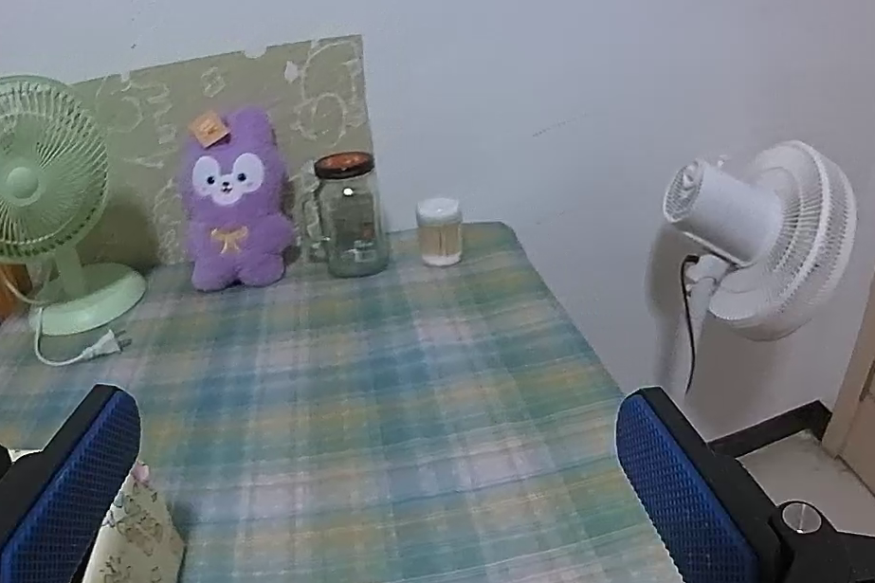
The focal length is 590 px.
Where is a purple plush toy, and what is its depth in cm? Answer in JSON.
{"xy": [230, 183], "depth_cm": 70.4}
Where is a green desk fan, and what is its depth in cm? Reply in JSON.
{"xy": [20, 153], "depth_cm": 54.2}
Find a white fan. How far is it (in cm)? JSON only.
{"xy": [773, 226], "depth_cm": 65.6}
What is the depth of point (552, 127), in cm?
80.0
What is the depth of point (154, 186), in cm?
78.1
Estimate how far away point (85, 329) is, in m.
0.659
